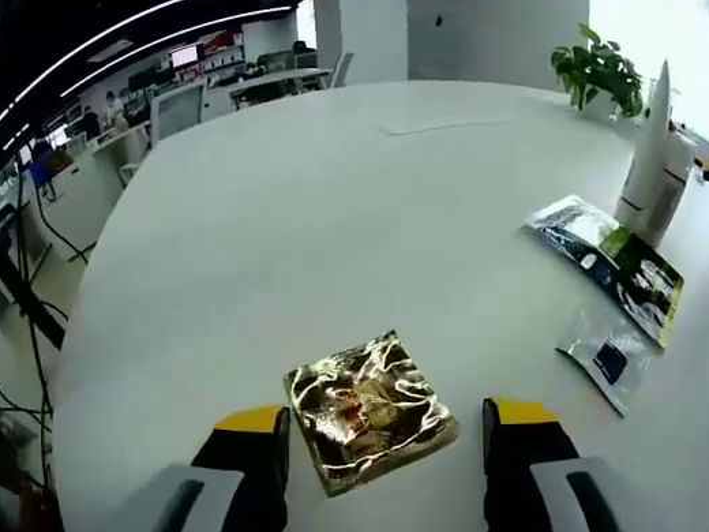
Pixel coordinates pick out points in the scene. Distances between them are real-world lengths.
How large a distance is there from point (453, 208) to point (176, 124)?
1.629 metres

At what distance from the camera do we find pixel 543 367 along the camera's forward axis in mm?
122

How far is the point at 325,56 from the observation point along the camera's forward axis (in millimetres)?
2429

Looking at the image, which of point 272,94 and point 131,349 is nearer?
point 131,349

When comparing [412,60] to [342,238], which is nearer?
[342,238]

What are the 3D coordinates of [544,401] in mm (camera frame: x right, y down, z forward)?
(93, 67, 108)

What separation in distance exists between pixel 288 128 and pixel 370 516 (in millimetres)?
528

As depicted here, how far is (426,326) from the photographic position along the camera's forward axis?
0.499 feet

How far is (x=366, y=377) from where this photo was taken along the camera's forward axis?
0.133m

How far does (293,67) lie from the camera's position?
3.376 metres

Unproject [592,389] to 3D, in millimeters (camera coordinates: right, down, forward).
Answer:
(126, 66, 105)

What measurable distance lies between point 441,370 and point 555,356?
6.7cm

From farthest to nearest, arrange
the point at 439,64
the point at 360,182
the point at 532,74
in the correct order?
the point at 439,64 > the point at 532,74 > the point at 360,182

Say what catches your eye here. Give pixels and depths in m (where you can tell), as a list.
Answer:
- round white desk (341, 205): 0.250 m
- green-and-black printed sachet (614, 262): 0.162 m
- crinkled gold foil sachet (371, 411): 0.120 m
- tall white squeeze tube (651, 163)
- potted green plant (600, 71)
- dark label (607, 356): 0.115 m

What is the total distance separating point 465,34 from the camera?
211.6cm

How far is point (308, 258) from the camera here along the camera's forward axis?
20.2 centimetres

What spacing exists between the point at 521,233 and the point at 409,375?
0.492ft

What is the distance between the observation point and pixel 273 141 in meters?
0.422
